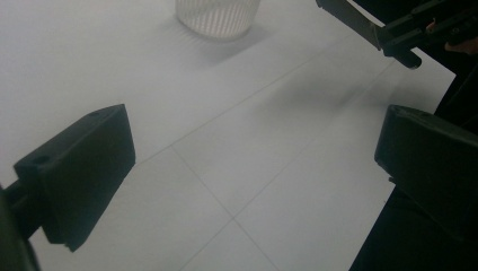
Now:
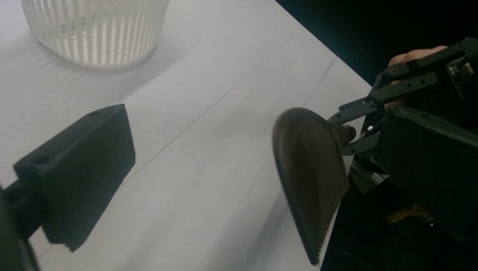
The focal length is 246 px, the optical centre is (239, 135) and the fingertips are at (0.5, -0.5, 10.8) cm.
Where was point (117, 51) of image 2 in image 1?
[225, 27]
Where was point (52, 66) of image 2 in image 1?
[185, 35]
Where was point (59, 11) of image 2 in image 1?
[194, 1]
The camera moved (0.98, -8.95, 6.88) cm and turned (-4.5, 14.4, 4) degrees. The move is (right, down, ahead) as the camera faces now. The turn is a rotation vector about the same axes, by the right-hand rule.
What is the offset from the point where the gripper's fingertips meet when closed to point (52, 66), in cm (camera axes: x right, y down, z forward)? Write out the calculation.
In image 1: (185, 35)
Lens distortion: small
Without the rotation = (185, 35) rotated by (4.5, -14.4, -4) degrees = (102, 7)
Disparity in y = 7 - 66 = -59 px
Pixels from centre = 7 - 135 = -128 px
Depth = (focal length * move down - pixels from centre * move ahead) / disparity = (246 * (-8.95) - (-128) * 6.88) / (-59) = (-2201.7 - (-880.64)) / (-59) = -1321.06 / (-59) = 22.4 cm
Right of the camera ≈ -17.2 cm
Down from the camera ≈ -6.4 cm
From the fingertips = (right, down, depth) - fingertips = (-17.2, -6.4, 22.4) - (0.5, -0.5, 10.8) = (-17.7, -5.9, 11.6) cm
Between the fingers? no
